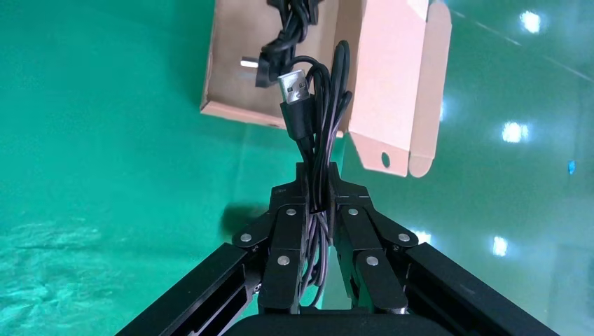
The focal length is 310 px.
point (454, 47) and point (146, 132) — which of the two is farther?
point (454, 47)

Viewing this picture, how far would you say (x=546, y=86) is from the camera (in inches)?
27.08

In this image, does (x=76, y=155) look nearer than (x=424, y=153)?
Yes

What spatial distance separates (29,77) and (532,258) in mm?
943

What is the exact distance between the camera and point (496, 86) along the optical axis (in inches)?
24.14

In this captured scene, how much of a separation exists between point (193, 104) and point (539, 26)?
758 millimetres

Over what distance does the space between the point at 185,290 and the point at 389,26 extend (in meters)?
0.500

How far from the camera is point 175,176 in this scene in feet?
1.190

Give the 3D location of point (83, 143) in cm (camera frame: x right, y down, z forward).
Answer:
(-22.9, -2.9, 32.2)

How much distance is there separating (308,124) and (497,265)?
2.266ft

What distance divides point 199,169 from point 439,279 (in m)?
0.333

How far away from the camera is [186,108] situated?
0.364m

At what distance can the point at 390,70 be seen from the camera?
1.605 feet

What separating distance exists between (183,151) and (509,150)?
2.120 ft

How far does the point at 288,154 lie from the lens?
1.392 feet

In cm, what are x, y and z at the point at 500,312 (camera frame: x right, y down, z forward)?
(4.9, 3.4, 7.3)

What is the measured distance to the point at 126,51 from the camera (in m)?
0.335

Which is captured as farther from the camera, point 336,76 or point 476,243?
point 476,243

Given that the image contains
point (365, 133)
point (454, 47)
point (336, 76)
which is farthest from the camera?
point (454, 47)

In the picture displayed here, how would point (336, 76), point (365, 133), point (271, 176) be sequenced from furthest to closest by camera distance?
point (365, 133), point (271, 176), point (336, 76)

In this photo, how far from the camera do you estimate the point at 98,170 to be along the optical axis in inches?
12.95

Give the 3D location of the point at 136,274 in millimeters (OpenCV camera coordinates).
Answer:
(-187, 120, 351)

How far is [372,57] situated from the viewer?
1.538ft
